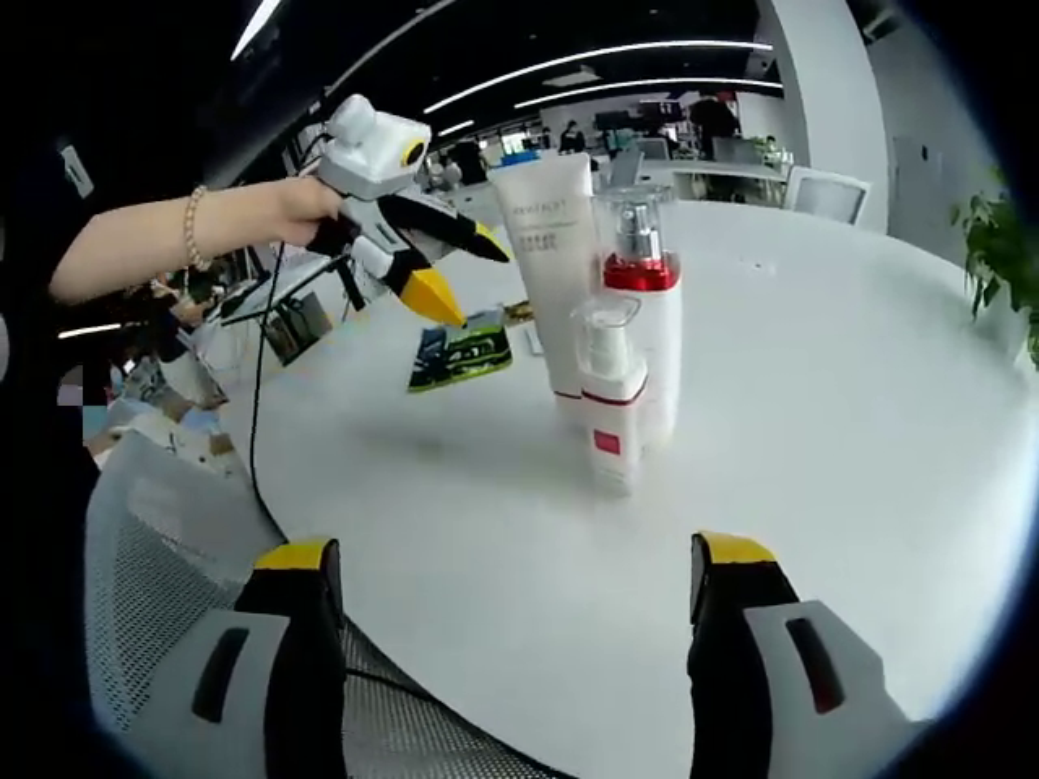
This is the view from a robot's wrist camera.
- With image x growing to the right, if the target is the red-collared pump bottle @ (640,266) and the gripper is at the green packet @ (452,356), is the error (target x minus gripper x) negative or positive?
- Positive.
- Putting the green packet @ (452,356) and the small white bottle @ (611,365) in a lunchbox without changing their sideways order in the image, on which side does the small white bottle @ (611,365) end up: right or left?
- Right.
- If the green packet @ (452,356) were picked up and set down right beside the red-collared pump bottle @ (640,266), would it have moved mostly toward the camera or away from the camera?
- Toward the camera.
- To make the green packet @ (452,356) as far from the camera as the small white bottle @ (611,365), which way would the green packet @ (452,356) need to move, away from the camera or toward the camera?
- Toward the camera.
